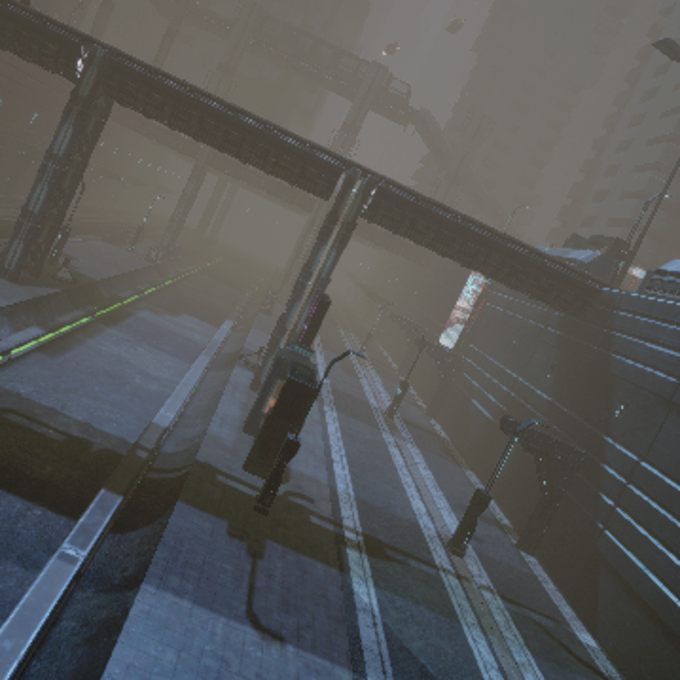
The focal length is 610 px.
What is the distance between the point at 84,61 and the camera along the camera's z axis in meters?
26.9

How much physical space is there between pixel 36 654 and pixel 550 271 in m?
25.6

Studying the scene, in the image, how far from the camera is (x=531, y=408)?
32.2 meters

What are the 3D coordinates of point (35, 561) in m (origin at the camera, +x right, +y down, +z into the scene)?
(-6.99, 4.97, 14.06)

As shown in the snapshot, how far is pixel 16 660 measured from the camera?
1066cm

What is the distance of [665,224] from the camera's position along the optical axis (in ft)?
196

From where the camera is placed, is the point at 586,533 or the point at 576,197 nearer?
the point at 586,533

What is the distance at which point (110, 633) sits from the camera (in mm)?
12222

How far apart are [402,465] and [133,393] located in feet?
43.5

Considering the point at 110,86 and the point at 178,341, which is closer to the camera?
the point at 110,86

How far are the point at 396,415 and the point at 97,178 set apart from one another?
48.2 meters

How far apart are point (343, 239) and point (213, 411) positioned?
33.7 ft

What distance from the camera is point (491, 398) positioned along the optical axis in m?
37.0

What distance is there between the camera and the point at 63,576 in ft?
42.6

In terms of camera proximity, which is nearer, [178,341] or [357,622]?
[357,622]

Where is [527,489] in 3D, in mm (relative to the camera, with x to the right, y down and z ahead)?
(8687, 6792, 29818)

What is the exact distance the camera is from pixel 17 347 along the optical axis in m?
23.8

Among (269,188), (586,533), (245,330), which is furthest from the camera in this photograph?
(269,188)

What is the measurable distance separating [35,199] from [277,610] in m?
22.5

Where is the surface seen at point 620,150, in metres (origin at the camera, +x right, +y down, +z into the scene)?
(31.32, -21.59, 67.97)

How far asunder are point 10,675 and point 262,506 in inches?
353

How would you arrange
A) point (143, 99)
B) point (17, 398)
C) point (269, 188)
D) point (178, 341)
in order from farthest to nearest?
point (269, 188) > point (178, 341) > point (143, 99) > point (17, 398)

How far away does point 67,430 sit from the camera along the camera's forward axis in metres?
20.2
